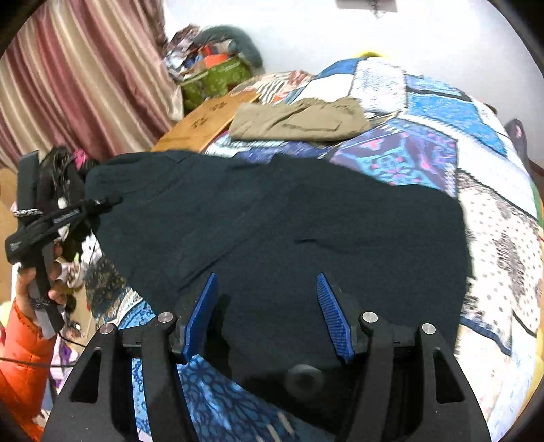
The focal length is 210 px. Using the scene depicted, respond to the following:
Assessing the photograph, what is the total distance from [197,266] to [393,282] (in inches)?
5.62

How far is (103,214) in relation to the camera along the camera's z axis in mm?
211

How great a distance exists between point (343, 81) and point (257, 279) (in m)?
0.662

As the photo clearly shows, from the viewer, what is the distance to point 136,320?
16.7cm

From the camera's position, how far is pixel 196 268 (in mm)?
153

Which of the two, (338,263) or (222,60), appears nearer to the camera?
(338,263)

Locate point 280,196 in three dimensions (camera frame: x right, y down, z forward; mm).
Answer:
(13, -27, 189)

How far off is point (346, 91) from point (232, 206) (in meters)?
0.550

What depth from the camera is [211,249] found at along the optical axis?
0.534 feet

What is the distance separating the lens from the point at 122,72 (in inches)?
39.87

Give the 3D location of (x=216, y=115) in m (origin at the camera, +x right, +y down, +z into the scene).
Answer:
(-0.191, -0.425, 0.719)

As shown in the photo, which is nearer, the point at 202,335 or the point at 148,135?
the point at 202,335

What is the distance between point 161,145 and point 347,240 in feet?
2.659

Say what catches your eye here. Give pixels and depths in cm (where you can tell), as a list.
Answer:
- dark pants [289, 231]: 16.4 cm
- quilt [442, 143]
- olive garment [299, 119]: 41.3 cm

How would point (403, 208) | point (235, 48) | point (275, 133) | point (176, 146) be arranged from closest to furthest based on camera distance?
1. point (403, 208)
2. point (275, 133)
3. point (176, 146)
4. point (235, 48)

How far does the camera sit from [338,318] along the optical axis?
79mm

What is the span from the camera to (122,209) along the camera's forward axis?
21.8 centimetres

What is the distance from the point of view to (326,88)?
52.6 centimetres
